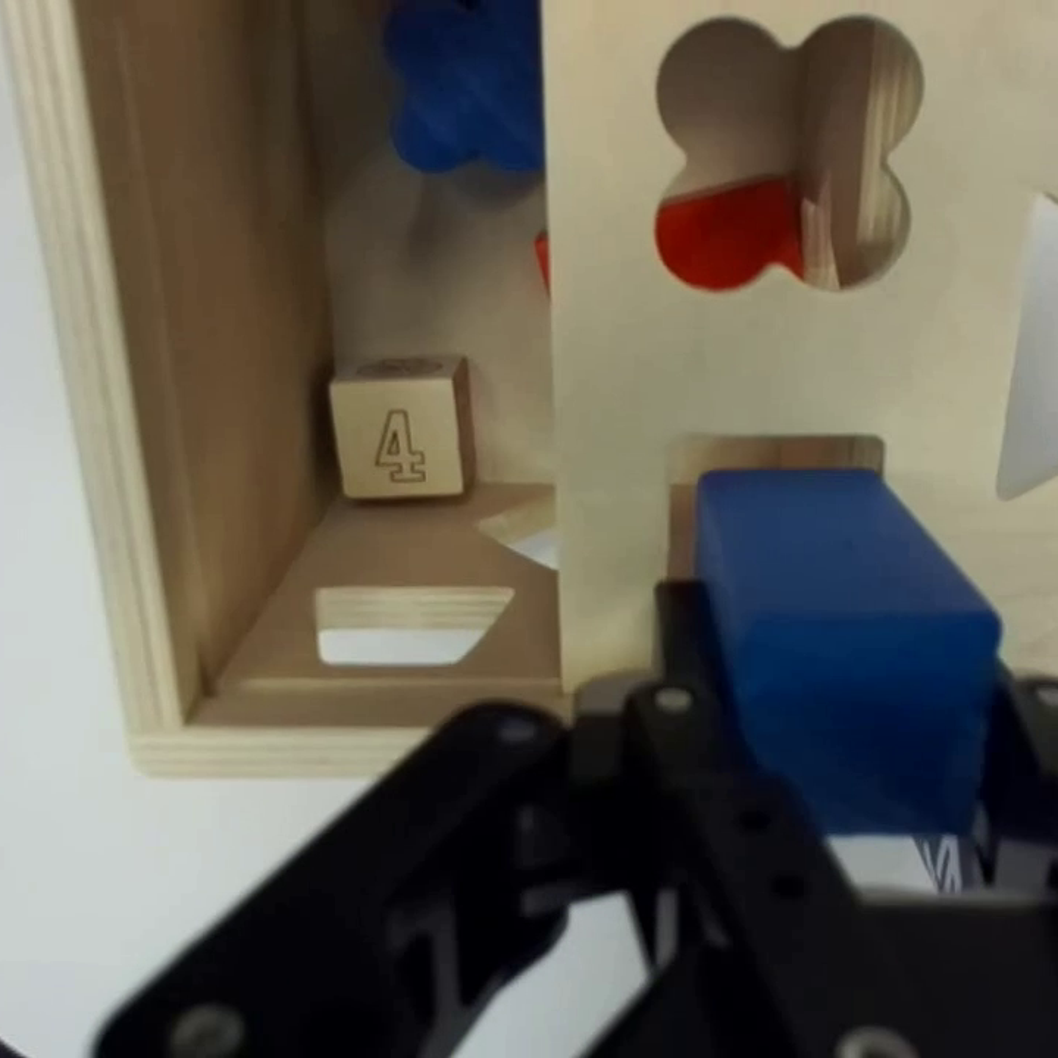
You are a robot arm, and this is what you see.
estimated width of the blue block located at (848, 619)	3.2cm
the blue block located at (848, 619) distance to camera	12.4cm
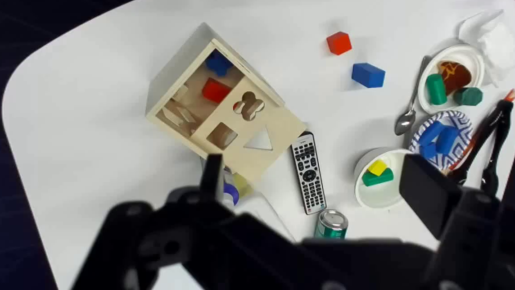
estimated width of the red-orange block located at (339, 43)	3.8cm
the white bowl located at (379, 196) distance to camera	74.8cm
